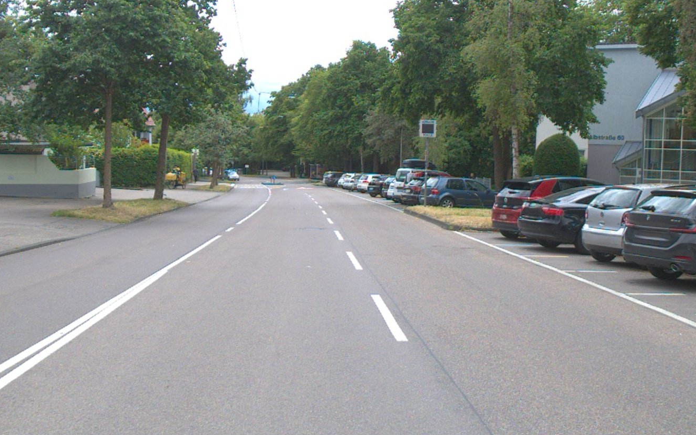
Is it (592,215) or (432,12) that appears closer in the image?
(592,215)

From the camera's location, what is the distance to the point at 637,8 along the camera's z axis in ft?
103

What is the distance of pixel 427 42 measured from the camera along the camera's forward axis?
37375 mm

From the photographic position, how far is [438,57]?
37.7 m

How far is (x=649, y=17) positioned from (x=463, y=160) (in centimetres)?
4756

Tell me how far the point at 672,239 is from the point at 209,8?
27.7 metres

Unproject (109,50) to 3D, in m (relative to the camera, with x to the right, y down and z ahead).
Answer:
(-7.06, -4.68, 24.80)

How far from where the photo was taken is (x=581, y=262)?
15.4 meters

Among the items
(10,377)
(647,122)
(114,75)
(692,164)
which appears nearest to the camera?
(10,377)

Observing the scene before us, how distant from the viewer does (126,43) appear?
85.0 ft

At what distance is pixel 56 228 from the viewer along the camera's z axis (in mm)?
21907

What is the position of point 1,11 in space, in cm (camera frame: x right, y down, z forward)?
(-1483, -842, 3578)

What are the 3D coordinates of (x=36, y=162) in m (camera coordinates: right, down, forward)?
(-13.72, -2.30, 37.05)

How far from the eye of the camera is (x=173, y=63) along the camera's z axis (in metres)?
26.9

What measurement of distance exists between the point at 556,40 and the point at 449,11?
492 cm

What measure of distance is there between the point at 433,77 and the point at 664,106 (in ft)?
49.1

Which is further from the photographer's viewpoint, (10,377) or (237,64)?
(237,64)

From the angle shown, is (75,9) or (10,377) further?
(75,9)

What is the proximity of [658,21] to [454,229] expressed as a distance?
14.1 meters

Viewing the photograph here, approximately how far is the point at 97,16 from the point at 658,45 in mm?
19973

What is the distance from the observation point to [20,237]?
18885 millimetres

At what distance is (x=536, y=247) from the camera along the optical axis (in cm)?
1870

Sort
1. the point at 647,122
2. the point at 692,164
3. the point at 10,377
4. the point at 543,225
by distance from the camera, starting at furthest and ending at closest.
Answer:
the point at 692,164
the point at 647,122
the point at 543,225
the point at 10,377
